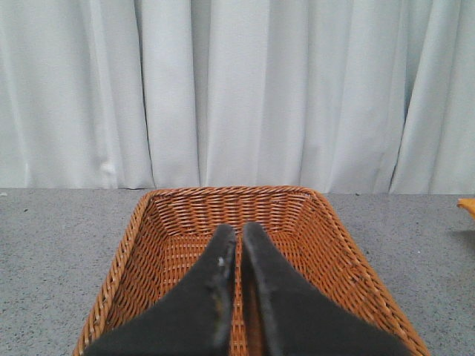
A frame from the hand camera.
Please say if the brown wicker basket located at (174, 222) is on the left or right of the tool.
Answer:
left
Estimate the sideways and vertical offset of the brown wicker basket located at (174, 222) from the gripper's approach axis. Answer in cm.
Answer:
left by 8.1, down by 17.7
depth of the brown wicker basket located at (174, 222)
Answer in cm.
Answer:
49.4
